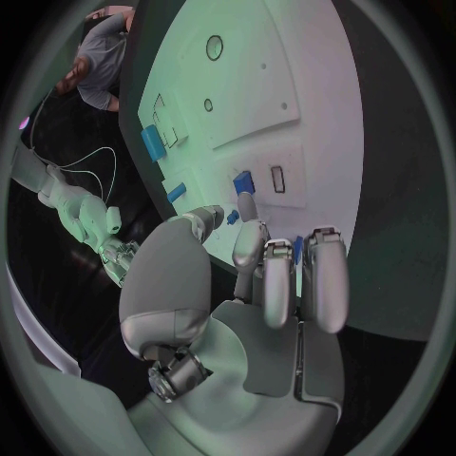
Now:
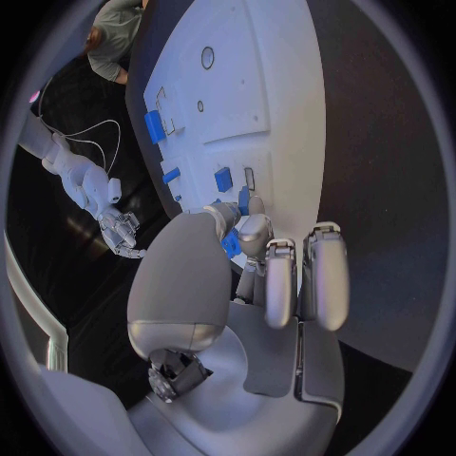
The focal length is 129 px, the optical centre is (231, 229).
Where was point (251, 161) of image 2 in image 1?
[279, 157]
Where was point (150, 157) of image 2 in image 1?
[150, 178]
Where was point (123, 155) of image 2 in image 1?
[122, 181]
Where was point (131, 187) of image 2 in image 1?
[133, 214]
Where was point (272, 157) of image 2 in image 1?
[304, 150]
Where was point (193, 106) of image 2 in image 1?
[199, 108]
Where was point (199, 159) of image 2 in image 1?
[208, 168]
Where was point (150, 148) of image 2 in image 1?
[150, 168]
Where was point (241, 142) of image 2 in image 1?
[264, 137]
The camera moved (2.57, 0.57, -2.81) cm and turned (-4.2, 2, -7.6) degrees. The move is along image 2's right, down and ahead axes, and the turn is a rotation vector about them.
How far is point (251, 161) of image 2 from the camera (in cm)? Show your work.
In image 1: (279, 157)
Lens distortion: too large to triangulate
Depth by eye: about 13.4 cm
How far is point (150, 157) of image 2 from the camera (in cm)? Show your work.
In image 1: (150, 178)
Lens distortion: too large to triangulate
Depth by eye: about 40.1 cm
